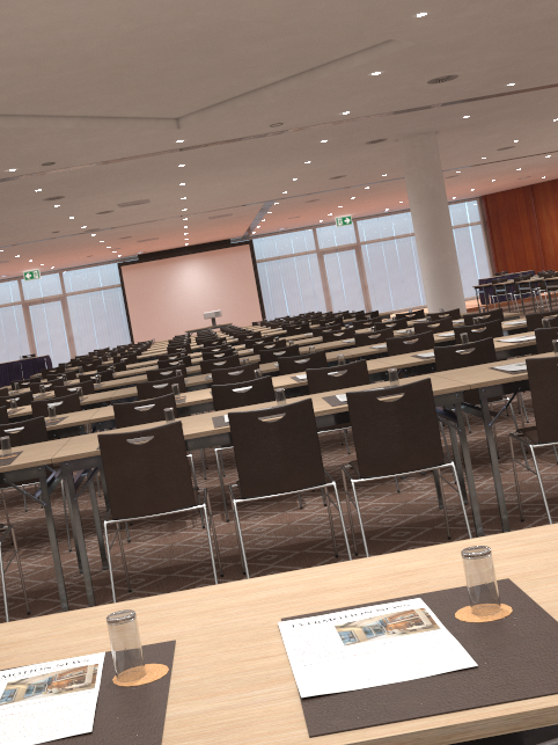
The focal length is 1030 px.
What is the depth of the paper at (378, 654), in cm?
181.2
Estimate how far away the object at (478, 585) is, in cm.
187.1
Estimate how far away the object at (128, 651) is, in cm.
185.3
